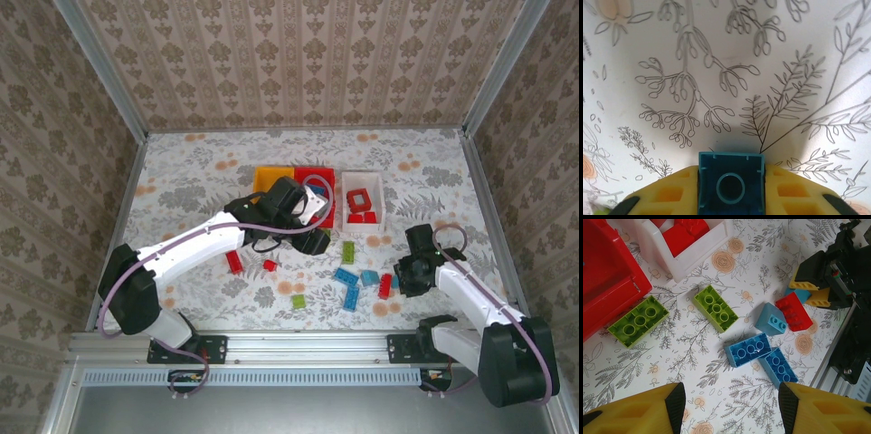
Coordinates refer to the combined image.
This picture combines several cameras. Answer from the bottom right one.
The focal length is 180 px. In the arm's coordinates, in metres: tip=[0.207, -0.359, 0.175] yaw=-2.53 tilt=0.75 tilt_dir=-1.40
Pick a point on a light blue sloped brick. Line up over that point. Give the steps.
Light blue sloped brick: pixel (772, 320)
Spot straight below the gripper: (689, 375)
Gap right in the picture ≈ 0.107 m
Gap up in the picture ≈ 0.075 m
Picture right, in the arm's axes = (cos(yaw), sin(yaw)) = (cos(-2.53), sin(-2.53)) = (-0.819, -0.574)
Picture up, in the arm's axes = (-sin(yaw), cos(yaw)) = (0.574, -0.819)
Move = gap right * picture right + gap up * picture up = 0.107 * (-0.819, -0.574) + 0.075 * (0.574, -0.819) = (-0.045, -0.123) m
New position = tip + move = (0.207, -0.359) + (-0.045, -0.123) = (0.162, -0.482) m
Length of the move = sqrt((-0.045)^2 + (-0.123)^2) = 0.131 m
Lined up to begin with (within 0.02 m)? 0.131 >= 0.02, so no
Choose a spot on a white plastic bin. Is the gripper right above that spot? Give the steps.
White plastic bin: pixel (686, 259)
Spot straight below the gripper: (689, 375)
Gap right in the picture ≈ -0.015 m
Gap up in the picture ≈ 0.145 m
Picture right, in the arm's axes = (cos(yaw), sin(yaw)) = (cos(-2.53), sin(-2.53)) = (-0.819, -0.574)
Picture up, in the arm's axes = (-sin(yaw), cos(yaw)) = (0.574, -0.819)
Move = gap right * picture right + gap up * picture up = -0.015 * (-0.819, -0.574) + 0.145 * (0.574, -0.819) = (0.096, -0.110) m
New position = tip + move = (0.207, -0.359) + (0.096, -0.110) = (0.303, -0.469) m
Length of the move = sqrt(0.096^2 + (-0.110)^2) = 0.146 m
Lined up (within 0.02 m)? 0.146 >= 0.02, so no
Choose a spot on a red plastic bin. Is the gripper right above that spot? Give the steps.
Red plastic bin: pixel (605, 277)
Spot straight below the gripper: (689, 375)
Gap right in the picture ≈ -0.109 m
Gap up in the picture ≈ 0.123 m
Picture right, in the arm's axes = (cos(yaw), sin(yaw)) = (cos(-2.53), sin(-2.53)) = (-0.819, -0.574)
Picture up, in the arm's axes = (-sin(yaw), cos(yaw)) = (0.574, -0.819)
Move = gap right * picture right + gap up * picture up = -0.109 * (-0.819, -0.574) + 0.123 * (0.574, -0.819) = (0.160, -0.038) m
New position = tip + move = (0.207, -0.359) + (0.160, -0.038) = (0.367, -0.397) m
Length of the move = sqrt(0.160^2 + (-0.038)^2) = 0.164 m
Lined up (within 0.02 m)? 0.164 >= 0.02, so no
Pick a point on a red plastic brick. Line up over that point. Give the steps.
Red plastic brick: pixel (794, 310)
Spot straight below the gripper: (689, 375)
Gap right in the picture ≈ 0.161 m
Gap up in the picture ≈ 0.097 m
Picture right, in the arm's axes = (cos(yaw), sin(yaw)) = (cos(-2.53), sin(-2.53)) = (-0.819, -0.574)
Picture up, in the arm's axes = (-sin(yaw), cos(yaw)) = (0.574, -0.819)
Move = gap right * picture right + gap up * picture up = 0.161 * (-0.819, -0.574) + 0.097 * (0.574, -0.819) = (-0.076, -0.172) m
New position = tip + move = (0.207, -0.359) + (-0.076, -0.172) = (0.131, -0.531) m
Length of the move = sqrt((-0.076)^2 + (-0.172)^2) = 0.188 m
Lined up to begin with (within 0.02 m)? 0.188 >= 0.02, so no
